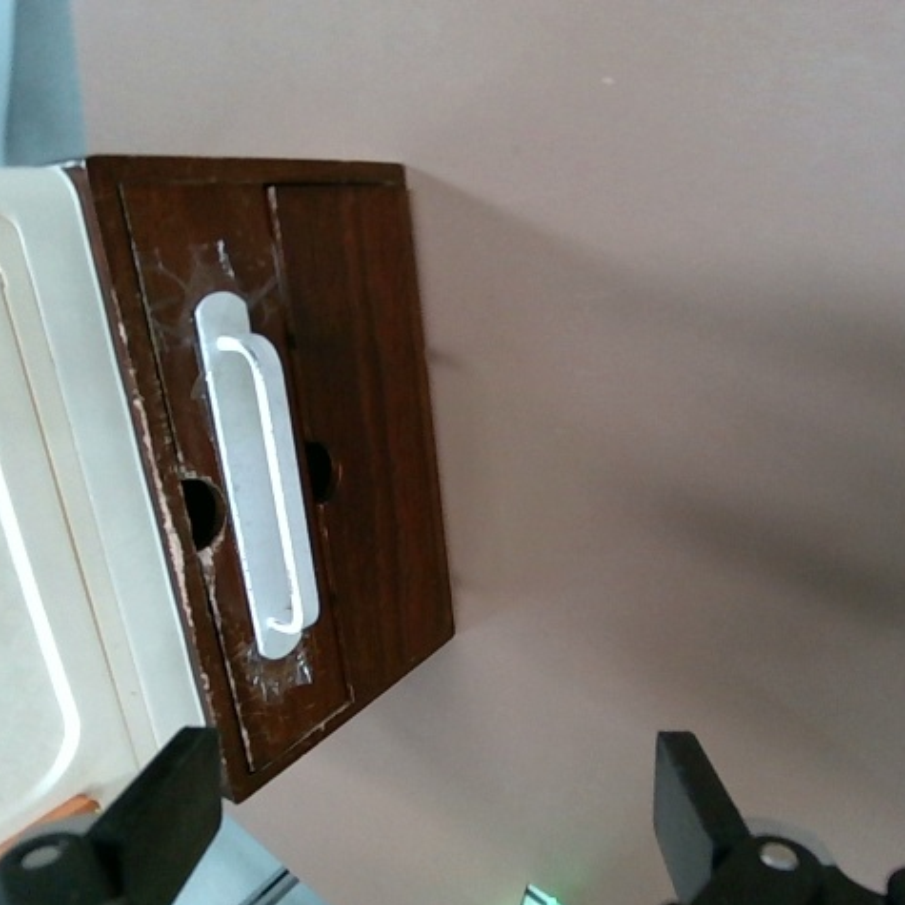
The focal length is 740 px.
Q1. The long white bar handle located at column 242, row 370 within 50 centimetres of the fingers' ends?
A1. yes

